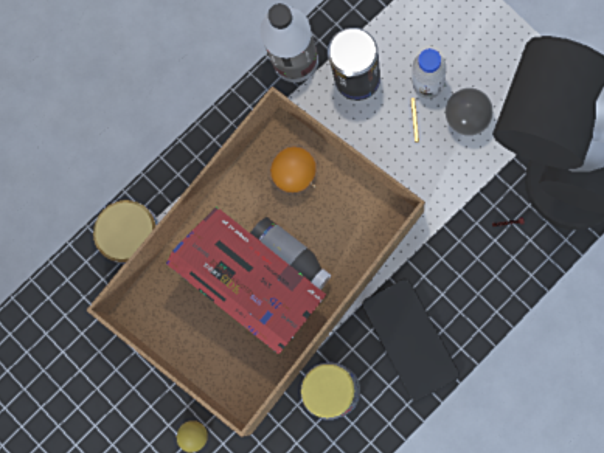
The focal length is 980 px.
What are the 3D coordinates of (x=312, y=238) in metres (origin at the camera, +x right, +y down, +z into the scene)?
(0.015, 0.016, 1.367)

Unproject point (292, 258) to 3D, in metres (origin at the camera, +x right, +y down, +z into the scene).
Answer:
(-0.012, 0.042, 1.316)

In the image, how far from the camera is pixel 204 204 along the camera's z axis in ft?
4.568

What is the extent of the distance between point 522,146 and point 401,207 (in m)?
0.317

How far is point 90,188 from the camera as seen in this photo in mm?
2171

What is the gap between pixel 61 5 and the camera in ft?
7.381

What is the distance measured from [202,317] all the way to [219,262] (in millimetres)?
124

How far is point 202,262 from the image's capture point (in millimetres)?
1266

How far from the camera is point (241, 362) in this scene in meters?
1.350

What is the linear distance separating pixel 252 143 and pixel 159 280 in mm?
228

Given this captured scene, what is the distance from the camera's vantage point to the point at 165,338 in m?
1.367

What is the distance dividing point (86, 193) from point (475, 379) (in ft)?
3.011

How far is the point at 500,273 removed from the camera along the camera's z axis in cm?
133.4

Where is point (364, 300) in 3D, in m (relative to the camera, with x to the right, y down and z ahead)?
(0.084, 0.100, 1.341)

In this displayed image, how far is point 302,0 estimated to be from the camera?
2.191m

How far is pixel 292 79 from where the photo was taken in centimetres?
140.2

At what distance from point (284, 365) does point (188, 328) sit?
14.1cm
